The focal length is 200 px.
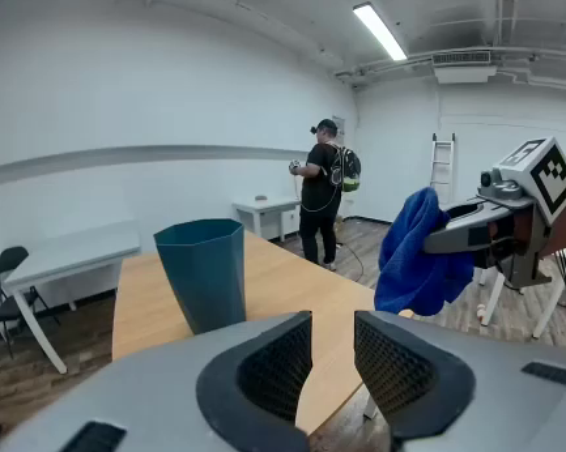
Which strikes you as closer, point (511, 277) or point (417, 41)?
point (511, 277)

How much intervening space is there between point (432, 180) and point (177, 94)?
408.9 centimetres

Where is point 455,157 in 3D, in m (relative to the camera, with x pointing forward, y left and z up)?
(2.552, -3.023, 1.246)

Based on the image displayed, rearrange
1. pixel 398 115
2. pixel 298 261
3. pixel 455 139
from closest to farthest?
1. pixel 298 261
2. pixel 455 139
3. pixel 398 115

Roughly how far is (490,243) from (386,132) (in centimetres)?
434.2

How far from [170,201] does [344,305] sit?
2288mm

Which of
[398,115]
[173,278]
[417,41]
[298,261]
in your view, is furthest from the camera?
[398,115]

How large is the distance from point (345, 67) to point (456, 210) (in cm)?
411.4

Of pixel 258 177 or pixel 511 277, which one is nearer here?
pixel 511 277

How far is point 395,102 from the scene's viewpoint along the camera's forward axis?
3.187m

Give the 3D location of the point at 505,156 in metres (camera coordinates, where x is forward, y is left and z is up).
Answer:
(1.864, -3.608, 1.174)

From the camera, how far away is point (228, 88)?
2.238m

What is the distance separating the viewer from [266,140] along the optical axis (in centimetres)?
278.1

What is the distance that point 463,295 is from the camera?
1438 mm

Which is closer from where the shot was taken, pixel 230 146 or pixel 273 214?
pixel 230 146

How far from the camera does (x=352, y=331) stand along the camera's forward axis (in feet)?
1.679

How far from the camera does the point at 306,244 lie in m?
2.137

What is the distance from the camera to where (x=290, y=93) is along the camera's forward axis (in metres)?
2.806

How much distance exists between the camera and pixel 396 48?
5.725 feet

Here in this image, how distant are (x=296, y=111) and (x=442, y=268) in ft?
11.094

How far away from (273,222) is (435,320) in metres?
2.586

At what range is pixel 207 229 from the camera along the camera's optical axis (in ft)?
2.132

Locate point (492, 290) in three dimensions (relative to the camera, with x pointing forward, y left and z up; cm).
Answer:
(135.2, -220.7, -77.1)
